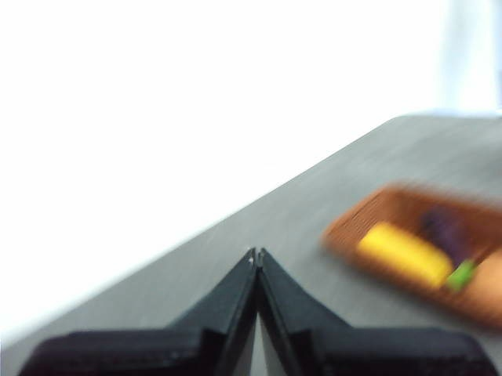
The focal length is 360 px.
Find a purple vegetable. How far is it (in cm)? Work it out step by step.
Pixel: (440, 222)
Endpoints: (428, 211), (467, 257)
Size in the image = sqrt((467 - 428)**2 + (257 - 211)**2) = 60 px
Real size ~ 8.9 cm
Depth = focal length * real size / size in the image = 360 * 8.9 / 60 = 53.4 cm
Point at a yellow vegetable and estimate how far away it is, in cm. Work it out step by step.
Pixel: (393, 246)
Endpoints: (366, 234), (450, 274)
Size in the image = sqrt((450 - 366)**2 + (274 - 234)**2) = 93 px
Real size ~ 12.8 cm
Depth = focal length * real size / size in the image = 360 * 12.8 / 93 = 49.5 cm
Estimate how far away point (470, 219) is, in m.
0.522
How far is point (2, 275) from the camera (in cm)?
60.8
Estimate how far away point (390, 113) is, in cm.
108.7
